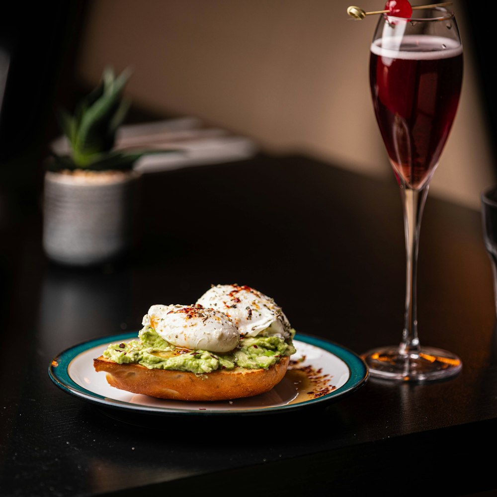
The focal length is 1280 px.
Q: Roughly how far is the mashed avocado at (200, 360) from the open-faced sandwich at (205, 349) in the actual scene in cm?
A: 0.9 cm
Q: Give the depth of the plate at (291, 392) relative to the camera. Report lengths in cm.
A: 76.8 cm
Q: How far into the scene is the open-faced sandwich at (205, 349), counting from the camera in cm?
A: 73.4 cm
Q: I want the one farther from the camera, the bread crust at (192, 380) or the champagne flute at (416, 155).
A: the champagne flute
Q: How far does the camera sit from the red drink at (415, 100) in cm?
A: 84.1 cm
Q: Where along the depth axis is the surface at (431, 293), counting from the camera in cm?
A: 106.2 cm
Q: Distance between the champagne flute at (416, 155) and the plate at (291, 392) please
Report lengths in cm.
A: 19.9 cm
